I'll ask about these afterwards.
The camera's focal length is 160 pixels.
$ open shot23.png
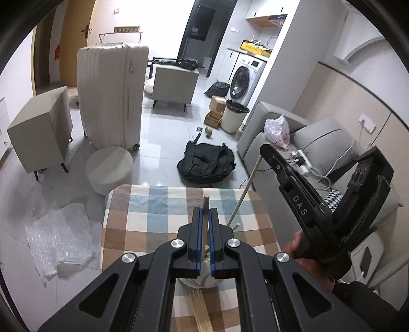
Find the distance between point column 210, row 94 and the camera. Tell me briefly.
About 2.08 m from the camera.

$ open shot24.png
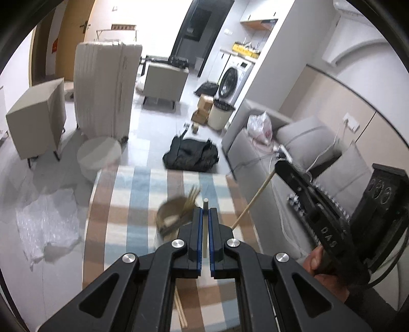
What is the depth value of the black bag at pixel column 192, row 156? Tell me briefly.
Estimated at 1.12 m.

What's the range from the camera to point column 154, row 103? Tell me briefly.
Depth: 1.64 m.

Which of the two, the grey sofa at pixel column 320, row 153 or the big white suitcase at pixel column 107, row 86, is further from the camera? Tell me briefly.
The farther one is the grey sofa.

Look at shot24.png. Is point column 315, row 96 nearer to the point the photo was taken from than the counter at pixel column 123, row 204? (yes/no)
no

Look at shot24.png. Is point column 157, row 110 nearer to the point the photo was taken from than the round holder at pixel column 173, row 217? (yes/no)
no

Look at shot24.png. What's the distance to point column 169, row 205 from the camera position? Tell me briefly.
It's roughly 0.32 m from the lens.

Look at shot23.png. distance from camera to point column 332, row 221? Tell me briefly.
I'd say 0.11 m.

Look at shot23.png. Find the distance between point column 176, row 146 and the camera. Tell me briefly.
Somewhere near 1.23 m.

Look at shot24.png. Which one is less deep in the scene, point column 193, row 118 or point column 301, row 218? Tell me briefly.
Point column 301, row 218 sits closer.

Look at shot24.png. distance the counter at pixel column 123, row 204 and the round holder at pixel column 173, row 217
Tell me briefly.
roughly 0.22 m

